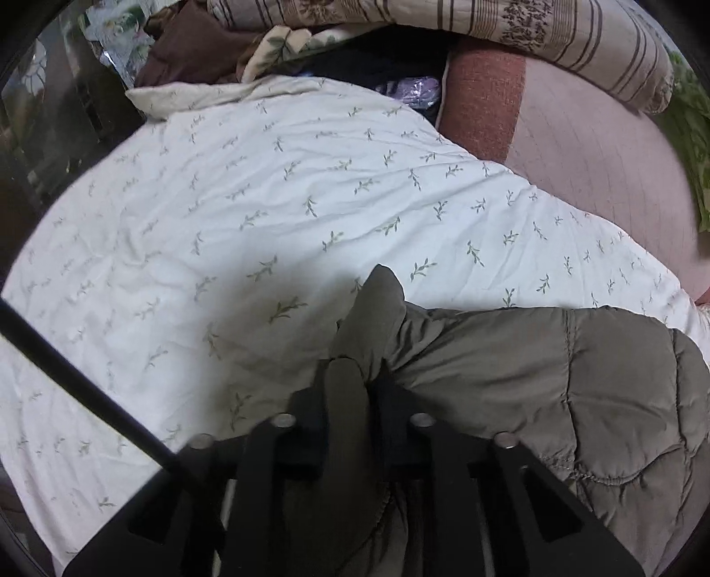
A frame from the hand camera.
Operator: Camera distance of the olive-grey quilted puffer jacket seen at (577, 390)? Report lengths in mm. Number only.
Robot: 150
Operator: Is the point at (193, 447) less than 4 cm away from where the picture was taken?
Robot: no
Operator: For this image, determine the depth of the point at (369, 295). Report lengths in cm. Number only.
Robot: 15.1
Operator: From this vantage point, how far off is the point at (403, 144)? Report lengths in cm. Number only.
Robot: 27.9
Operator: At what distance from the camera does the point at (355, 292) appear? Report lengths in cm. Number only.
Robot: 18.6
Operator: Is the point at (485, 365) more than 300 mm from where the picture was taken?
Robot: no
